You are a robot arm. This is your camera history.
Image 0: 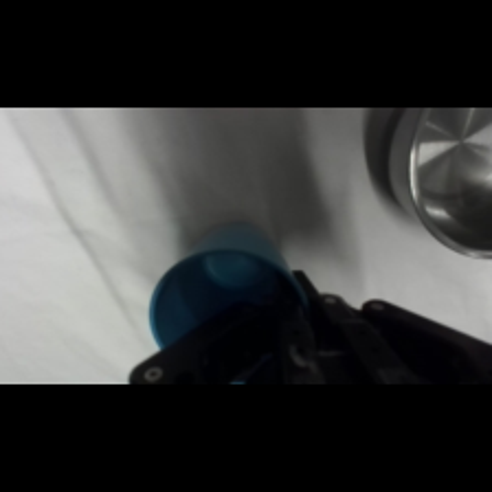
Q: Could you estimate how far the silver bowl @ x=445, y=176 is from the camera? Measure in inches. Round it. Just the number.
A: 7
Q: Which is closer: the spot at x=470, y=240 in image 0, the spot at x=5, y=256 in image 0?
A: spot at x=470, y=240 in image 0
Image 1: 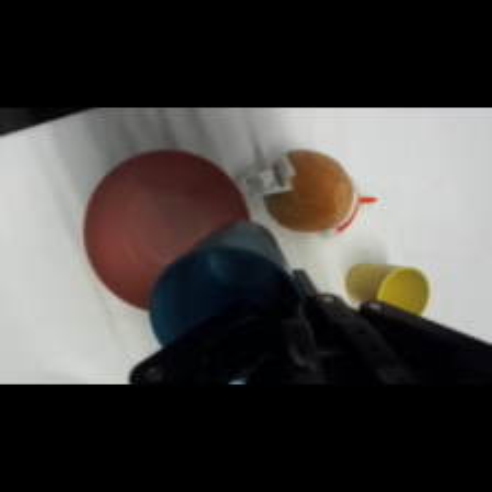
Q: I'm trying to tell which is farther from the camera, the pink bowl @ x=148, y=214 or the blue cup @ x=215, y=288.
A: pink bowl
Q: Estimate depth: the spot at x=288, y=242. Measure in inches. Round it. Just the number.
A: 15
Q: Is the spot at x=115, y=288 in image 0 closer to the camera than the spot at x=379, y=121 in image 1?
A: yes
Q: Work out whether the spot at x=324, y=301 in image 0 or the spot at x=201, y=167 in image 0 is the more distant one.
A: spot at x=201, y=167 in image 0
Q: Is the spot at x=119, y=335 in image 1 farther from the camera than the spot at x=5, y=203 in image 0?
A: yes
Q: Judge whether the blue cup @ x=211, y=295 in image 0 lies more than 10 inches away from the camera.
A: no
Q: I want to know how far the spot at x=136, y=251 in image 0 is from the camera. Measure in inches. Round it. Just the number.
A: 8
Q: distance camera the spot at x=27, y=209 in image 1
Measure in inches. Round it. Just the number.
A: 12
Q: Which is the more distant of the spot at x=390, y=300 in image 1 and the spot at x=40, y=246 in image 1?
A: spot at x=390, y=300 in image 1
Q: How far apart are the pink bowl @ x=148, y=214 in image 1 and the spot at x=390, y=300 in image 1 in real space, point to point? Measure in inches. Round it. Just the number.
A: 14
